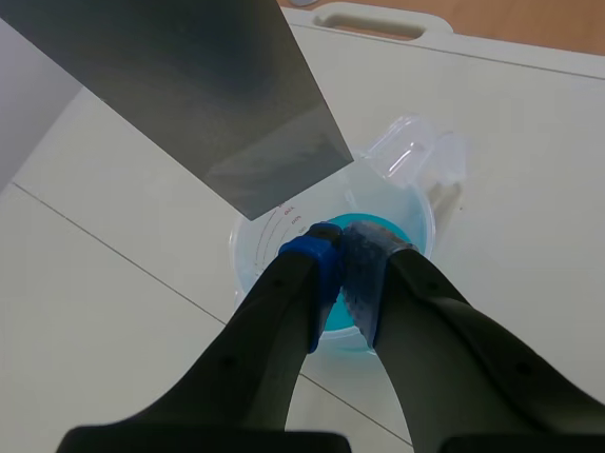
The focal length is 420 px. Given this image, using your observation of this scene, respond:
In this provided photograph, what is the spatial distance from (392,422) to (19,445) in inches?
10.88

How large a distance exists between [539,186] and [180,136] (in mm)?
226

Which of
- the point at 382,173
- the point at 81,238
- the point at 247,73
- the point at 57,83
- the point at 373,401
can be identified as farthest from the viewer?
the point at 57,83

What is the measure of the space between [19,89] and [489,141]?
1.816 feet

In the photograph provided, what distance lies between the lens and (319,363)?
0.832 feet

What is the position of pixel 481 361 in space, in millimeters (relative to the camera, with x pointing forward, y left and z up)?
(68, -30, -23)

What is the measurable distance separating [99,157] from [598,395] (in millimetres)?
429

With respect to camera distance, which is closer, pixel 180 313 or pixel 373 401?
pixel 373 401

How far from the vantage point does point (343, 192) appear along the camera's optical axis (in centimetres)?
23.3

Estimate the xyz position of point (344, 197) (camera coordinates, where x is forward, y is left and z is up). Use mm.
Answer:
(236, -24, 16)

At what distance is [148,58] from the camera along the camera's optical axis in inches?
3.65

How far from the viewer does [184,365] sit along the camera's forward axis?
28.6 centimetres

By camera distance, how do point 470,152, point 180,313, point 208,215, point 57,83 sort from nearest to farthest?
point 470,152, point 180,313, point 208,215, point 57,83

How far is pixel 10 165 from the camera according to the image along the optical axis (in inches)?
21.36

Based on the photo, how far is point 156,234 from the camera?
342mm

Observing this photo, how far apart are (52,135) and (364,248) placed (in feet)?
1.483

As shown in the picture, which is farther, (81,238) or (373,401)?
(81,238)

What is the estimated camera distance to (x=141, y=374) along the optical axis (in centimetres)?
29.4

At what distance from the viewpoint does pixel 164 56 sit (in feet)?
0.307

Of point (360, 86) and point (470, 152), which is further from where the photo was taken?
point (360, 86)

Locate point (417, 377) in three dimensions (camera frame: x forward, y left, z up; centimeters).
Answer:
(9.1, -2.5, -3.3)

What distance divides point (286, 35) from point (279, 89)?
15mm

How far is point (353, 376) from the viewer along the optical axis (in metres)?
0.244
